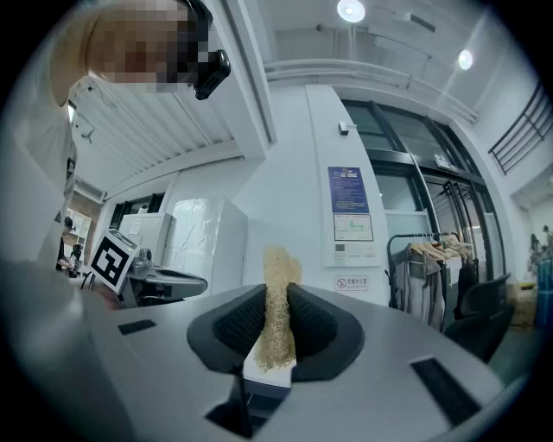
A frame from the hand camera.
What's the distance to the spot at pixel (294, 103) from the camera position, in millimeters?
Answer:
1596 millimeters
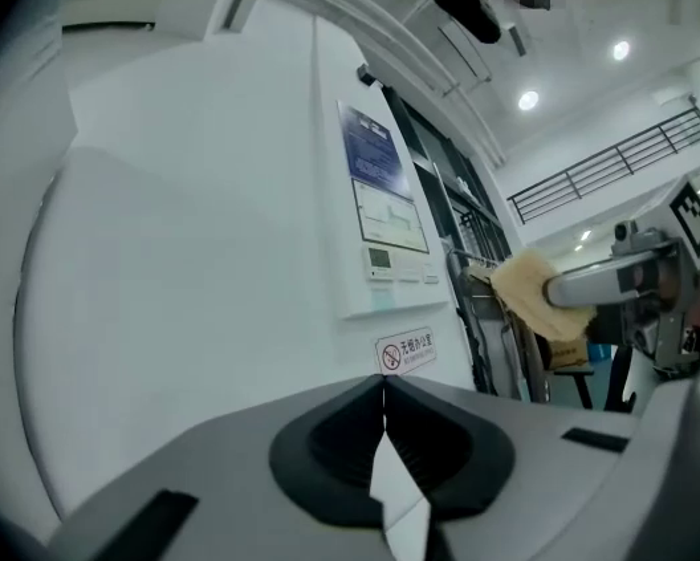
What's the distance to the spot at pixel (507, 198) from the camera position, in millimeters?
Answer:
3457 millimeters
